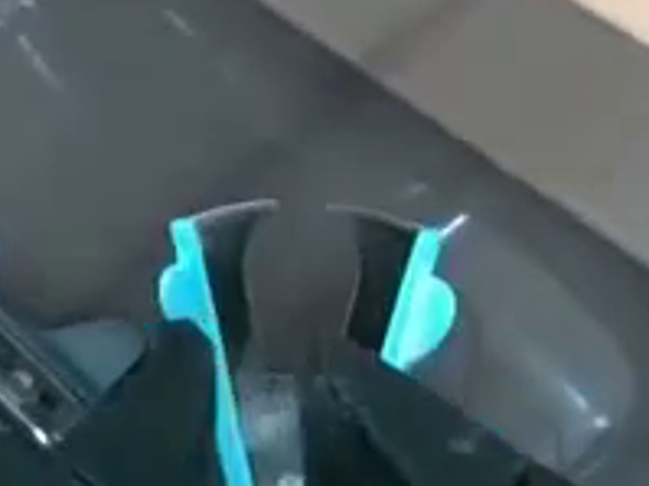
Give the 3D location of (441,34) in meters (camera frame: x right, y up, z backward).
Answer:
(0.024, 0.045, -0.233)

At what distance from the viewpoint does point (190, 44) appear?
22.4 centimetres

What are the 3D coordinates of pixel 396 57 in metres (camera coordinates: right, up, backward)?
(0.014, 0.040, -0.232)

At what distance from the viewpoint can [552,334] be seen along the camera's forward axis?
21.5 cm

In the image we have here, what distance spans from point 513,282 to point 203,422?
0.460 feet

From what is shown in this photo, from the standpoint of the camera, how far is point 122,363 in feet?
0.65

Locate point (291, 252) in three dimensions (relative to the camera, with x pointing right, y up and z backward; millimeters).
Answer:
(-7, -2, -212)

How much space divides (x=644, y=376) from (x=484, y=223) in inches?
1.63

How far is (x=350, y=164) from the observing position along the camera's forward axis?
220 mm

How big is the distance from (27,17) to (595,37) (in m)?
0.12

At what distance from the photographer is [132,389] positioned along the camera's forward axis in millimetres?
89

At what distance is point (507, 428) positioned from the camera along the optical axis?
209mm

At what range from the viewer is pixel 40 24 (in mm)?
223

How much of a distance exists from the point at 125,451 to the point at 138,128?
0.15 metres

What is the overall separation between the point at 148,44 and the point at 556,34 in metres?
0.09

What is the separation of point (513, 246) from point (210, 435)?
137 mm

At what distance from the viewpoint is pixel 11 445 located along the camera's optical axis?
0.652 feet

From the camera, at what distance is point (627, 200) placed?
22.5 cm
